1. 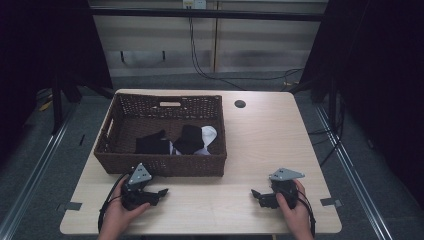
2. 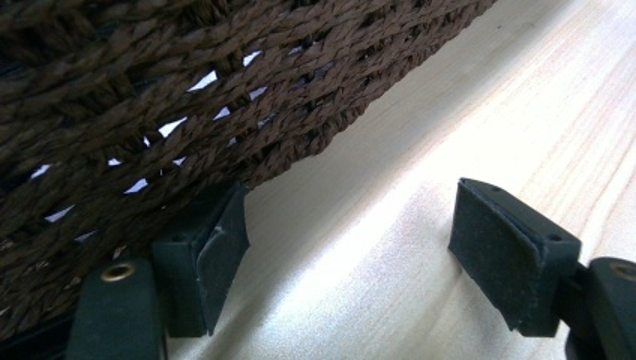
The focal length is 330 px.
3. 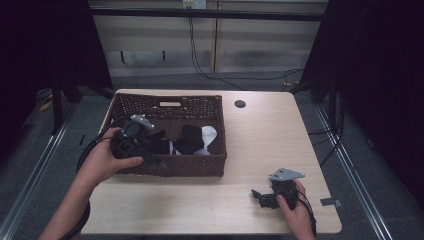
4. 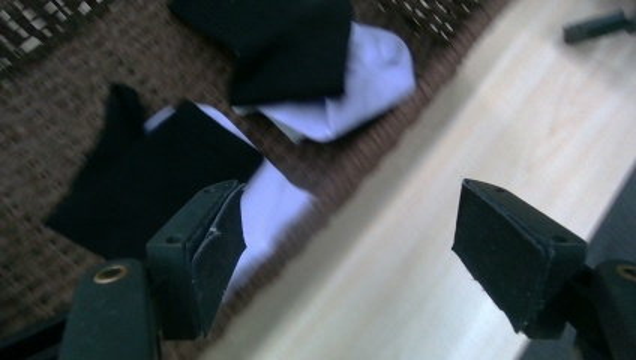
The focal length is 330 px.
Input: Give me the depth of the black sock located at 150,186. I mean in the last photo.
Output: It's roughly 21.1 cm from the lens.
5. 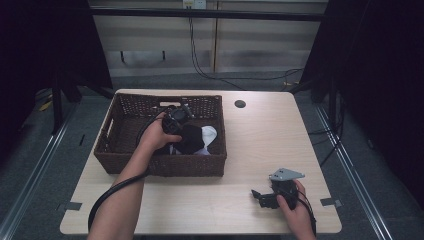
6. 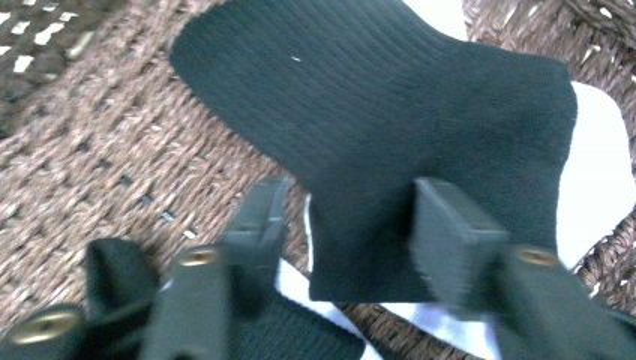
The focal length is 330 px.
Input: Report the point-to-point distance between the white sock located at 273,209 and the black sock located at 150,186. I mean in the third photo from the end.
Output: I'd say 8.2 cm.
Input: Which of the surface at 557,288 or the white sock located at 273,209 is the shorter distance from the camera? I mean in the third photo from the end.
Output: the surface at 557,288
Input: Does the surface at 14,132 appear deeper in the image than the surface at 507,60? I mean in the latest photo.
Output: Yep
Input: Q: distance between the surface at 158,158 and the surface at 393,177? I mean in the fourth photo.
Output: Looks like 17.3 cm.
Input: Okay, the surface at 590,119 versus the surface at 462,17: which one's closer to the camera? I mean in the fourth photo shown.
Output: The closer one is the surface at 462,17.
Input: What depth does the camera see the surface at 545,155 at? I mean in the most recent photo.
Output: That's 10.0 cm.
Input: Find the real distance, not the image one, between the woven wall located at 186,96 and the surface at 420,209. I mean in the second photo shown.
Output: roughly 8.4 cm
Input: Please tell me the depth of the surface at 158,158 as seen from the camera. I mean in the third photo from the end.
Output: Maybe 21.6 cm.
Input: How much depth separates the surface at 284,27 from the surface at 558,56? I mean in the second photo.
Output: Around 7.8 cm, I think.
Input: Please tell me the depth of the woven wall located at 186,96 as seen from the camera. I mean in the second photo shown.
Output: Depth: 6.0 cm.
